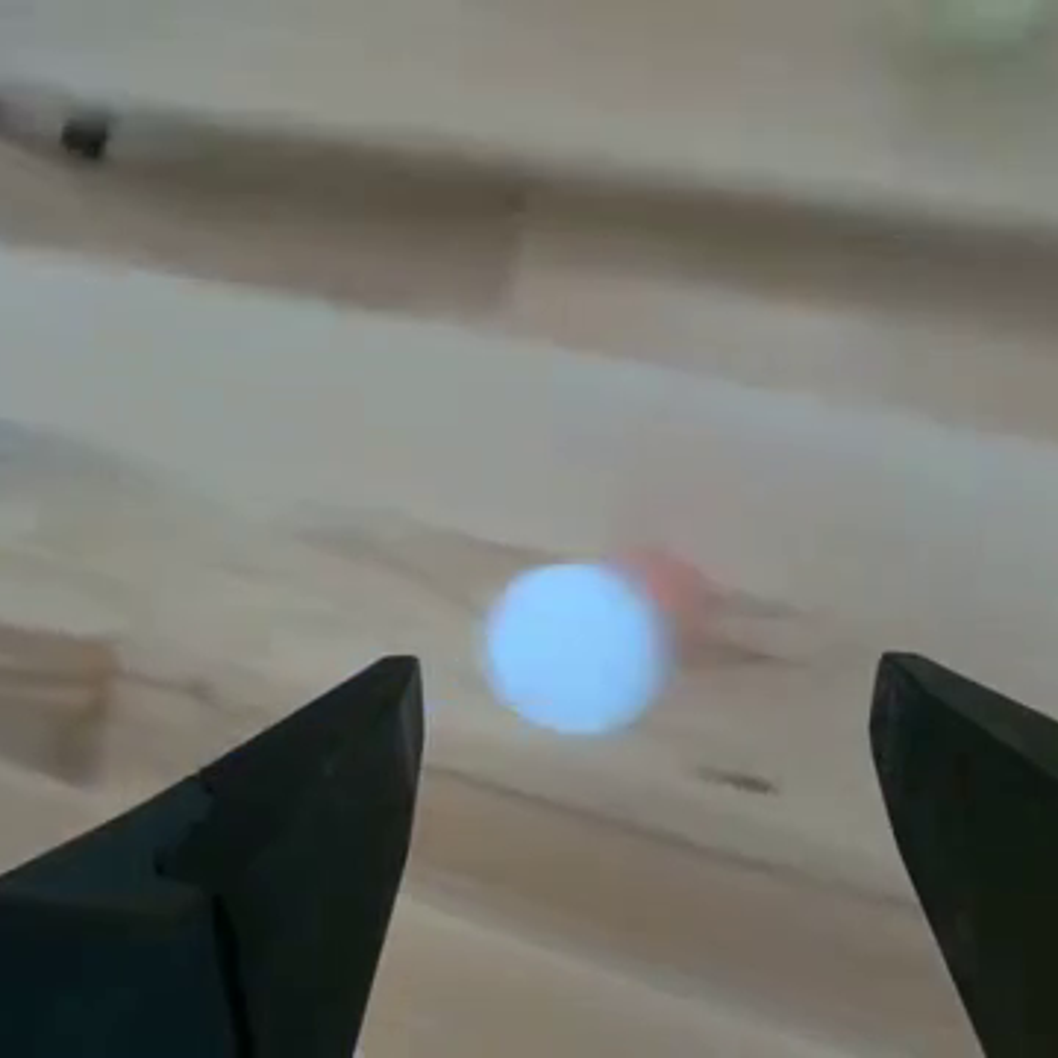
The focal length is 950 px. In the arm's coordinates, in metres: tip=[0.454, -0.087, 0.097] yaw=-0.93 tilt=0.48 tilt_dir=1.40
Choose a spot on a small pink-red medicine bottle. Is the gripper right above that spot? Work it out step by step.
Small pink-red medicine bottle: at (571, 648)
Where the gripper would land: (770, 612)
Gap right in the picture ≈ -0.023 m
Gap up in the picture ≈ 0.000 m
Picture right, in the arm's axes = (cos(yaw), sin(yaw)) = (cos(-0.93), sin(-0.93)) = (0.598, -0.802)
Picture up, in the arm's axes = (-sin(yaw), cos(yaw)) = (0.802, 0.598)
Move = gap right × picture right + gap up × picture up = -0.023 × (0.598, -0.802) + 0.000 × (0.802, 0.598) = (-0.014, 0.018) m
New position = tip + move = (0.454, -0.087) + (-0.014, 0.018) = (0.440, -0.069) m
Length of the move = √((-0.014)² + 0.018²) = 0.023 m
Lined up (within 0.02 m)? 0.023 ≥ 0.02, so no
